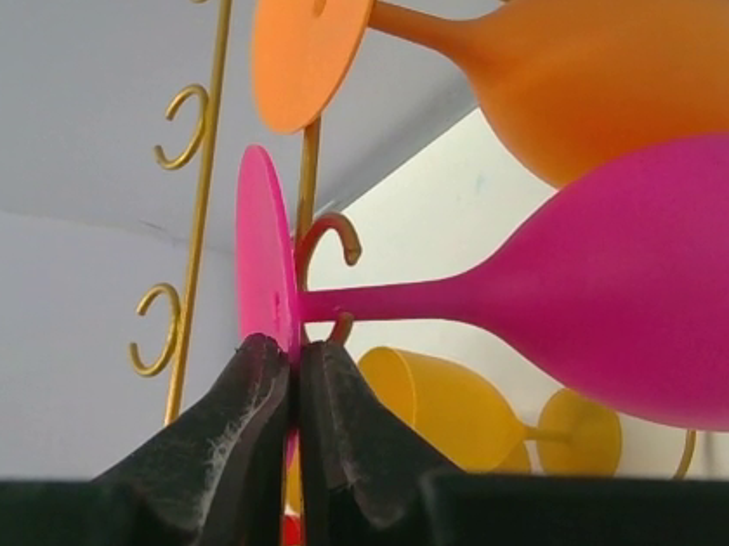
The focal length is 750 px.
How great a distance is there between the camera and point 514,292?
16.8cm

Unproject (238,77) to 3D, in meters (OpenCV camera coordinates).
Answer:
(-0.120, -0.186, 0.700)

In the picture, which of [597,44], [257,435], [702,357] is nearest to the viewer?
[257,435]

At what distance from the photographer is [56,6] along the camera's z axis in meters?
0.593

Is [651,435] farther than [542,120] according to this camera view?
Yes

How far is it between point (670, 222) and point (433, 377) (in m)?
0.291

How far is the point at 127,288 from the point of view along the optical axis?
986mm

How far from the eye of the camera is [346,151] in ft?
2.736

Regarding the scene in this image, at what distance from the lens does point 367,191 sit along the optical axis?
885 millimetres

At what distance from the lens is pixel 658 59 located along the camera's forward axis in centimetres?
21.9

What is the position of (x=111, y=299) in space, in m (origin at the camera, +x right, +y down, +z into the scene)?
(-0.335, 0.034, 0.969)

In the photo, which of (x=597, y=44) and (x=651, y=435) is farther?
(x=651, y=435)

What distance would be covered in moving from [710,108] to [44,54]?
59.5 cm

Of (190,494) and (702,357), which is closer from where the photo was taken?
(190,494)

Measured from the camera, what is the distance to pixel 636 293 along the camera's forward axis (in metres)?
0.162

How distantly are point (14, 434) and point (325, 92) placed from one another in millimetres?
817

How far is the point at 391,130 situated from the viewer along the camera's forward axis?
0.797 metres

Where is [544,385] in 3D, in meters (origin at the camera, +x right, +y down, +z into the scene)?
(0.132, 0.084, 0.569)

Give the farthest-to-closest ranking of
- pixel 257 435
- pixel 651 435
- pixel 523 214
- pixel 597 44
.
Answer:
pixel 523 214, pixel 651 435, pixel 597 44, pixel 257 435

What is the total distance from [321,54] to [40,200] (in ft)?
2.709

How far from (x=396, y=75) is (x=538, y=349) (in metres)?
0.573

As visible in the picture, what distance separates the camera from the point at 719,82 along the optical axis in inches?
8.78
